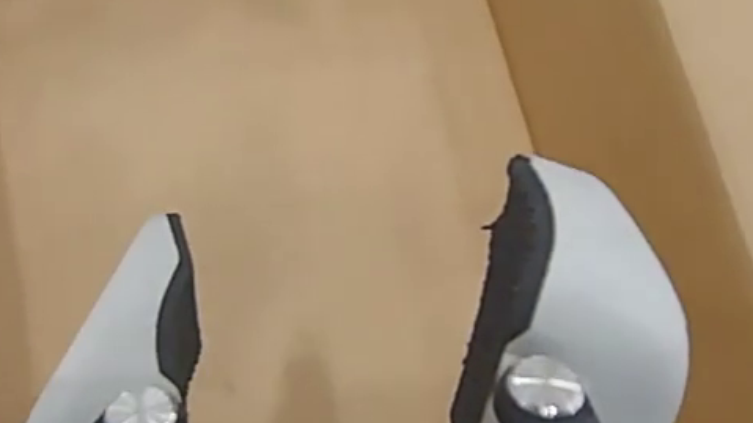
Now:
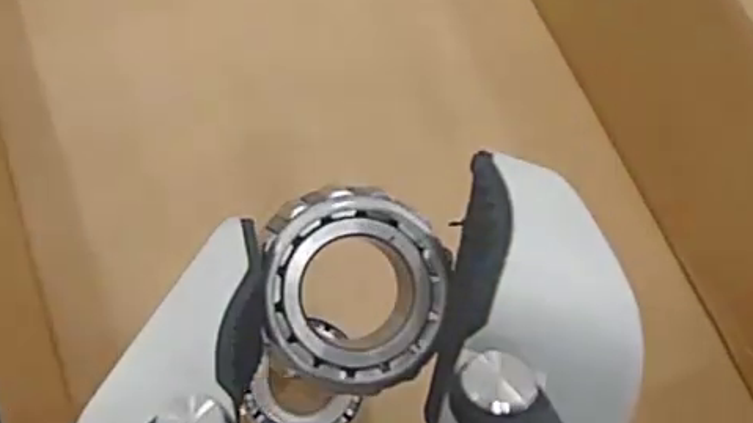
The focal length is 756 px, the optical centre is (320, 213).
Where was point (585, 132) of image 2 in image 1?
hidden
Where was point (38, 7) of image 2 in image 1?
[9, 65]
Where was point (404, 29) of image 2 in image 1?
[398, 156]
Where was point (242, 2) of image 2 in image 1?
[232, 97]
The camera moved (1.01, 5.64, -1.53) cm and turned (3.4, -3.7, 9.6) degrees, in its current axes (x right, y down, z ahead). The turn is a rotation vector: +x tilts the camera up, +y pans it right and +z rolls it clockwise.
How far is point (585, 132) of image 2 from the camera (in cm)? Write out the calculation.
Same point in image 1: hidden, so can't triangulate
Depth ≈ 25.8 cm
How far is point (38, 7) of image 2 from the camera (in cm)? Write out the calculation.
Same point in image 1: (9, 65)
Lens distortion: small
Corrected for the turn = (9, 65) rotated by (-3.4, 3.7, -9.6) degrees = (51, 162)
Shift in y = 162 − 7 = 155 px
Pixels from centre = 162 − 213 = -51 px
Depth = (focal length × move down − pixels from centre × move ahead) ÷ shift = (756 × 5.64 − (-51) × (-1.53)) ÷ 155 = (4263.84 − 78.03) ÷ 155 = 4185.81 ÷ 155 = 27.0 cm
